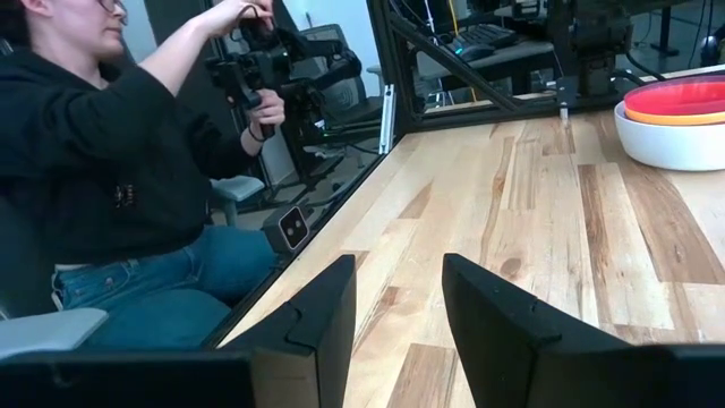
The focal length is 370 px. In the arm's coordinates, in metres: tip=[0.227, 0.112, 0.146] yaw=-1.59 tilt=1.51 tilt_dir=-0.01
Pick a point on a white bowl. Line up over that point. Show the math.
White bowl: pixel (673, 147)
Spot straight below the gripper: below the image
Error right in the image ≈ 0.298 m
Error up in the image ≈ 0.295 m
Image right, in the arm's axes = (cos(yaw), sin(yaw)) = (cos(-1.59), sin(-1.59)) = (-0.019, -1.000)
Image up, in the arm's axes = (-sin(yaw), cos(yaw)) = (1.000, -0.019)
Move = error right · image right + error up · image up = 0.298 · (-0.019, -1.000) + 0.295 · (1.000, -0.019) = (0.289, -0.304) m
Goal = tip + move = (0.227, 0.112) + (0.289, -0.304) = (0.516, -0.192) m
Length of the move = √(0.289² + (-0.304)²) = 0.419 m
Lined up to begin with (within 0.02 m)? 0.419 ≥ 0.02, so no
